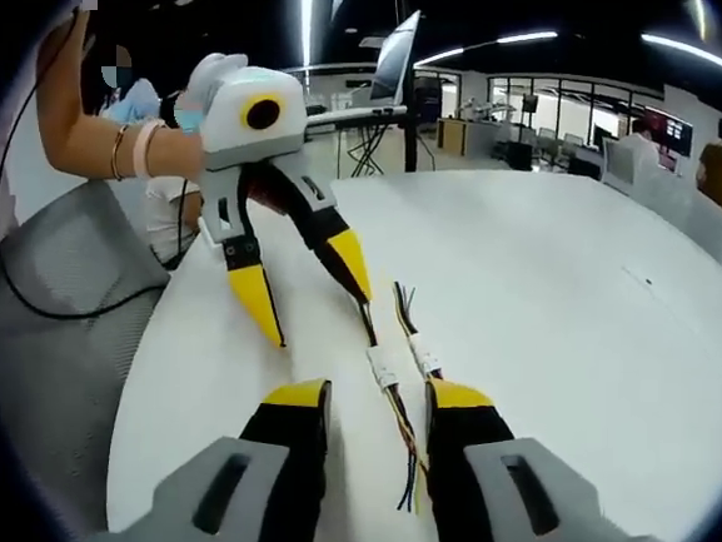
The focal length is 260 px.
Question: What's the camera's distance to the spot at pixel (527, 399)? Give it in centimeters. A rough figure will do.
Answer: Somewhere near 13 cm.

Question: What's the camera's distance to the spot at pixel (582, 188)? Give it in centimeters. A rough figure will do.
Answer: Somewhere near 52 cm.

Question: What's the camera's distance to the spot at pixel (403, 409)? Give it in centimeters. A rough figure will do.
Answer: Somewhere near 14 cm.

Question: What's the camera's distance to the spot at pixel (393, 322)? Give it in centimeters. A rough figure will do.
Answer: Somewhere near 20 cm.

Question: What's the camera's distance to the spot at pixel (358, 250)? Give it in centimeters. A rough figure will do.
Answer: Somewhere near 18 cm.

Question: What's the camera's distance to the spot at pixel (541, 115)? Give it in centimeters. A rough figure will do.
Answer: Somewhere near 356 cm.

